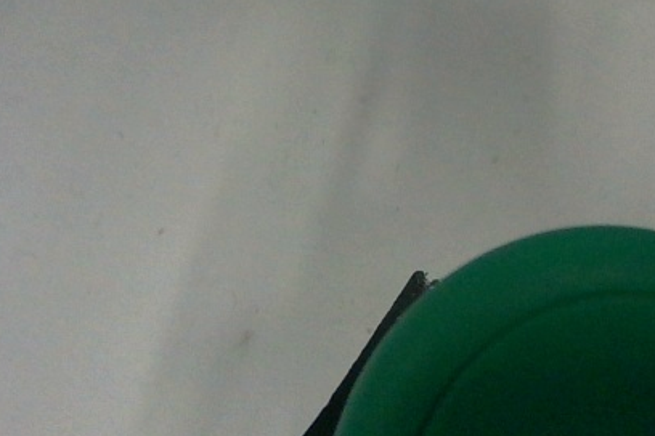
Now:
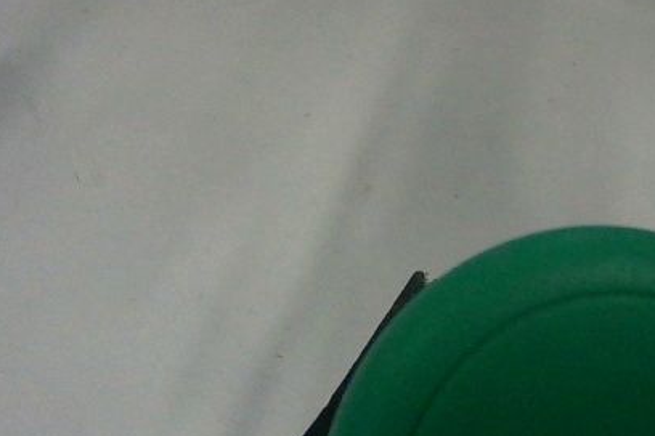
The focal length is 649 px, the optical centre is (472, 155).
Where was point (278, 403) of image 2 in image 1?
out of view
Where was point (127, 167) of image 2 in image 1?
out of view
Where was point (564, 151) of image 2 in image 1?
[520, 232]
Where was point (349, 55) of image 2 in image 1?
[217, 128]
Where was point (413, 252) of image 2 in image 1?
hidden
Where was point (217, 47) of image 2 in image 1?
[38, 144]
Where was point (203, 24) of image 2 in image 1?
[19, 112]
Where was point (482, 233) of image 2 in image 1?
hidden
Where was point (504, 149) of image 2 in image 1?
[436, 243]
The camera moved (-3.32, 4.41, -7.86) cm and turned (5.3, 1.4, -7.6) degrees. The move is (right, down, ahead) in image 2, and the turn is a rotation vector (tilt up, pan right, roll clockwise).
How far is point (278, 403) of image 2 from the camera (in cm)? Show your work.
In image 1: out of view, so can't triangulate
Depth ≈ 20.3 cm
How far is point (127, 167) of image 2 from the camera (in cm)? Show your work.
In image 1: out of view, so can't triangulate
Depth ≈ 24.5 cm
